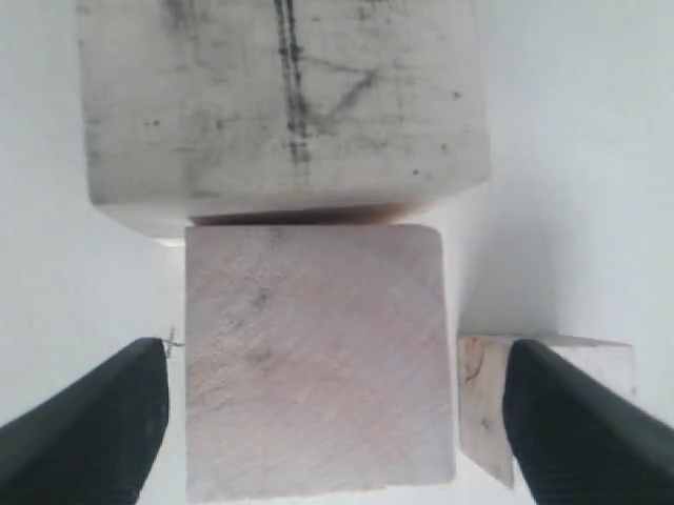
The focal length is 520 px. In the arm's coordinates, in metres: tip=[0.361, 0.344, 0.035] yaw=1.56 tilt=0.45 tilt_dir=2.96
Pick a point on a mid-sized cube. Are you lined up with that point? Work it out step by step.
Mid-sized cube: pixel (315, 362)
Going straight down, the gripper lands at: (333, 370)
Gap right in the picture ~ -0.005 m
Gap up in the picture ~ 0.004 m
Picture right, in the arm's axes = (cos(yaw), sin(yaw)) = (cos(1.56), sin(1.56)) = (0.011, 1.000)
Picture up, in the arm's axes = (-sin(yaw), cos(yaw)) = (-1.000, 0.011)
Move = gap right * picture right + gap up * picture up = -0.005 * (0.011, 1.000) + 0.004 * (-1.000, 0.011) = (-0.004, -0.005) m
Goal = tip + move = (0.361, 0.344) + (-0.004, -0.005) = (0.357, 0.339) m
Distance to move = sqrt((-0.004)**2 + (-0.005)**2) = 0.006 m
Lined up (within 0.02 m)? 0.006 < 0.02, so yes
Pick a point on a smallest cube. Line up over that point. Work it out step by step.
Smallest cube: pixel (479, 405)
Going straight down, the gripper lands at: (333, 370)
Gap right in the picture ~ 0.050 m
Gap up in the picture ~ -0.017 m
Picture right, in the arm's axes = (cos(yaw), sin(yaw)) = (cos(1.56), sin(1.56)) = (0.011, 1.000)
Picture up, in the arm's axes = (-sin(yaw), cos(yaw)) = (-1.000, 0.011)
Move = gap right * picture right + gap up * picture up = 0.050 * (0.011, 1.000) + (-0.017) * (-1.000, 0.011) = (0.018, 0.050) m
Goal = tip + move = (0.361, 0.344) + (0.018, 0.050) = (0.379, 0.394) m
Distance to move = sqrt(0.018**2 + 0.050**2) = 0.053 m
Lined up to begin with (within 0.02 m)? 0.053 >= 0.02, so no
